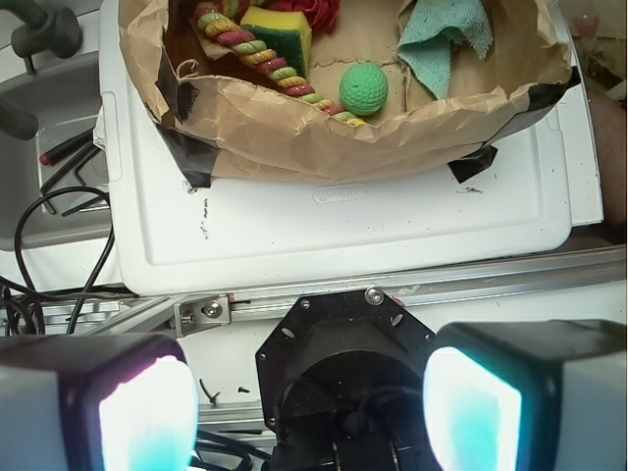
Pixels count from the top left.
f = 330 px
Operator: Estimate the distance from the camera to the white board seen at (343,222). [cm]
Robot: approximately 27.9 cm
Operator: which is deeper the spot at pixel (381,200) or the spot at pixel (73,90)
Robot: the spot at pixel (73,90)
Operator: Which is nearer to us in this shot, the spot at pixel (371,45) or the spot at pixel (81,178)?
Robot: the spot at pixel (371,45)
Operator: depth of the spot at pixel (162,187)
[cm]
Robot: approximately 29.2 cm
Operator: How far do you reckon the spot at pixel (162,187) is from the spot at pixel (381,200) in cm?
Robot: approximately 19.6 cm
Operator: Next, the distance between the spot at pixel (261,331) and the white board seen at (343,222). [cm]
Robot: approximately 13.0 cm
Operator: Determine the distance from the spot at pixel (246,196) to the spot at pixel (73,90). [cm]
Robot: approximately 27.4 cm
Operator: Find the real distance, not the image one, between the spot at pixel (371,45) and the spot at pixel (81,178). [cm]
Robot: approximately 36.9 cm
